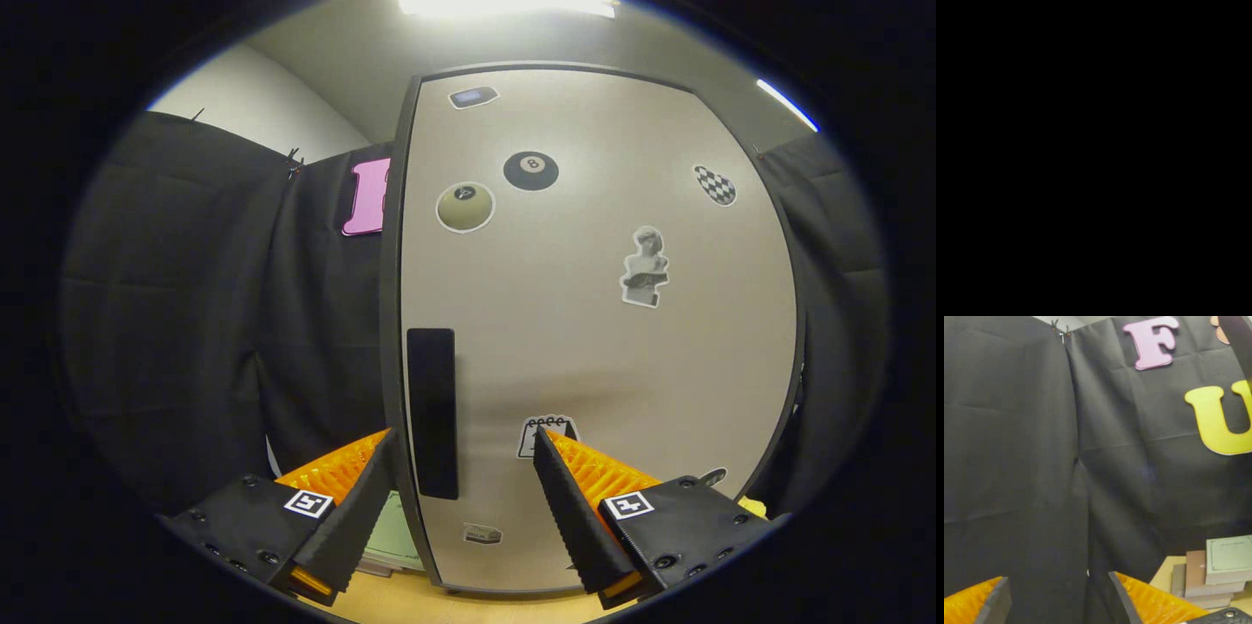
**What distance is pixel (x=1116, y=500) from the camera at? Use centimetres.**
106.8 cm

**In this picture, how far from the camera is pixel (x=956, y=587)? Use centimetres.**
52.9 cm

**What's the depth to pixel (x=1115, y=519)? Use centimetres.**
107.2 cm

